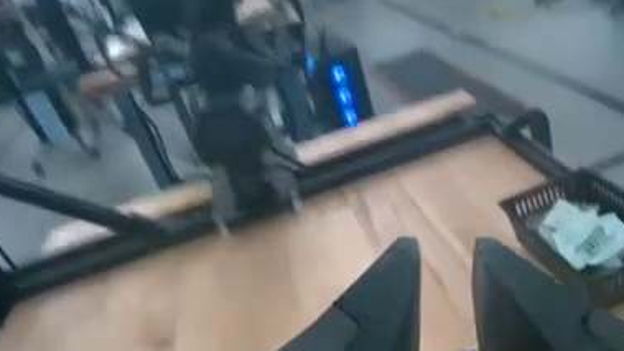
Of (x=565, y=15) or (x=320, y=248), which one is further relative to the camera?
(x=565, y=15)

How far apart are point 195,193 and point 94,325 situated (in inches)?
10.33

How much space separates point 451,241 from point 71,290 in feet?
1.688

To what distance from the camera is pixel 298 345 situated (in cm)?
6.7

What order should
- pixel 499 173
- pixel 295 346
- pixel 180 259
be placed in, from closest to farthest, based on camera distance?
pixel 295 346, pixel 499 173, pixel 180 259

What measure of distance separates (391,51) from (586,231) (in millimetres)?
3762

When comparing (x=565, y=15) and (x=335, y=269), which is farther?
(x=565, y=15)

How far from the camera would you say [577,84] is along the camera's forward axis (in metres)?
2.753

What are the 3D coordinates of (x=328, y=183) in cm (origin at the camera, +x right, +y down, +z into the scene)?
(2.7, 1.2, 78.9)

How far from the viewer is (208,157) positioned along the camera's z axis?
73.4cm

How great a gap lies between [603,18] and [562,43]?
1.539 feet

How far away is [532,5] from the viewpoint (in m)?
4.028

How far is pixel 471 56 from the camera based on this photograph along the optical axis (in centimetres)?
357.8

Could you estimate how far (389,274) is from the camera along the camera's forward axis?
0.292 feet

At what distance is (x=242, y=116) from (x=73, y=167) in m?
2.849

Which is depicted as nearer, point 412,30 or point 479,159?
point 479,159

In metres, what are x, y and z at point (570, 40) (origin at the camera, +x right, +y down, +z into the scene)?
(1.696, -0.893, 3.302)

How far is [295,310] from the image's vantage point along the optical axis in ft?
1.909

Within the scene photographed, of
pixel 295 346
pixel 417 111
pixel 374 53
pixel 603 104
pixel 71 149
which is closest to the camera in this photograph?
pixel 295 346

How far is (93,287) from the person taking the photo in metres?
0.758

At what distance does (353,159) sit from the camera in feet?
2.675

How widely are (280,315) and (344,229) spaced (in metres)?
0.150

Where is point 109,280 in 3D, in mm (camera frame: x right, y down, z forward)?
(-267, 141, 761)
